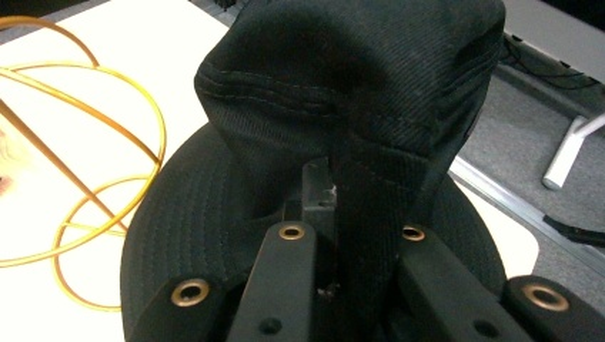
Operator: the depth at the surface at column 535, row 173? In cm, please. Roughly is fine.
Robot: I'd estimate 136 cm.
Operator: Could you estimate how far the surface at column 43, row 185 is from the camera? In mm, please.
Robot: Around 381 mm.
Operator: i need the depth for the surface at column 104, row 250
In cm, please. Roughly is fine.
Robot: I'd say 35 cm.
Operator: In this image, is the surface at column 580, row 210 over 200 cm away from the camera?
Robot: No
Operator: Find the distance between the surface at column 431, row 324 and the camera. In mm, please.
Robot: Looks like 53 mm.
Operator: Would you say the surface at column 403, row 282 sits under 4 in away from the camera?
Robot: Yes
